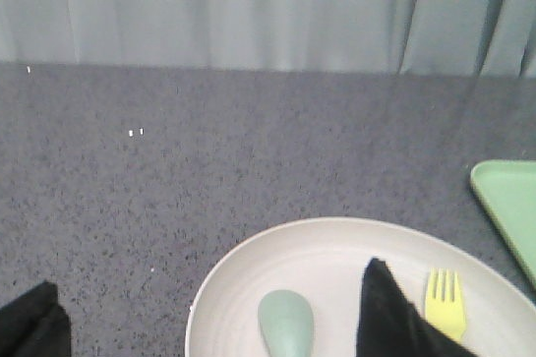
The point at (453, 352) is 20.5 cm above the countertop.
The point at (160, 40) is 3.2 cm above the countertop.
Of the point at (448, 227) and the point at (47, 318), the point at (47, 318) is higher.
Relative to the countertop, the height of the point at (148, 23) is 5.5 cm.
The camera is 27.4 cm above the countertop.
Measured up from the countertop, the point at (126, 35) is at 3.8 cm.
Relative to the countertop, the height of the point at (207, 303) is 2.1 cm.
